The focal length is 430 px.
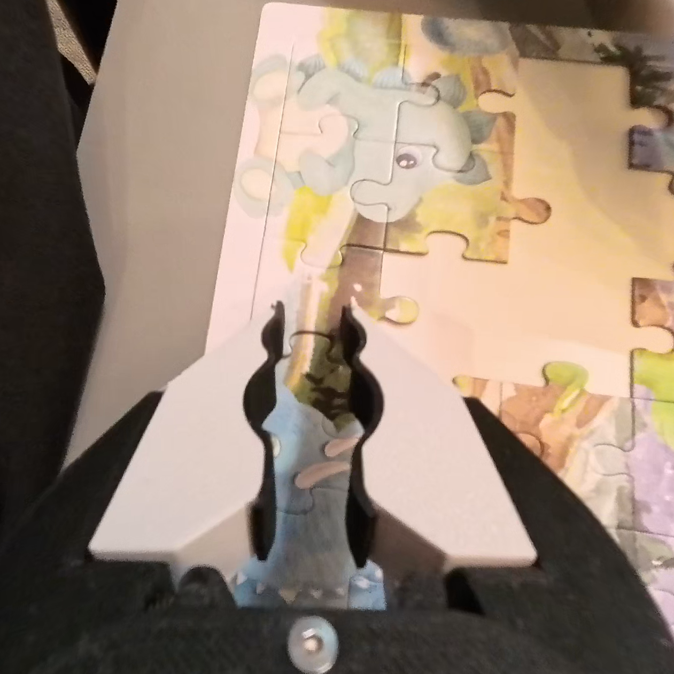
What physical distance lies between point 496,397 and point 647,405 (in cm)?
5.4

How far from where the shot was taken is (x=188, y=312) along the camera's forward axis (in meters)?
0.16

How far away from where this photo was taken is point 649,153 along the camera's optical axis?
180mm

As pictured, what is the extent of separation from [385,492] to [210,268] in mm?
122

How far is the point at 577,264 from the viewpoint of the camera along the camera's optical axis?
0.17 m

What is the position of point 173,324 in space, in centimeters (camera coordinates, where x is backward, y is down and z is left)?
(-16.1, -0.4, 6.3)

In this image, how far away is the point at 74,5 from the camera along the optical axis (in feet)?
0.97

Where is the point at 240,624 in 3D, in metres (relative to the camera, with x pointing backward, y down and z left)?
(-0.050, 0.034, 0.012)

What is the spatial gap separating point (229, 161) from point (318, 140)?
0.123ft

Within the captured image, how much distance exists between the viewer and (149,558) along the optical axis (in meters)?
0.06

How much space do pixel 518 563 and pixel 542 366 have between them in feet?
0.37

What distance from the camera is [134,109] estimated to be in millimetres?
178

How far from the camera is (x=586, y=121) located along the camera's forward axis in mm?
182

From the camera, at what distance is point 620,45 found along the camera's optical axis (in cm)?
18.9

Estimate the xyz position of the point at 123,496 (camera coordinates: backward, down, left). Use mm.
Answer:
(-69, 27, 36)

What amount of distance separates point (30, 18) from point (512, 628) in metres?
0.20

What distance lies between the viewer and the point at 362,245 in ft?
0.56
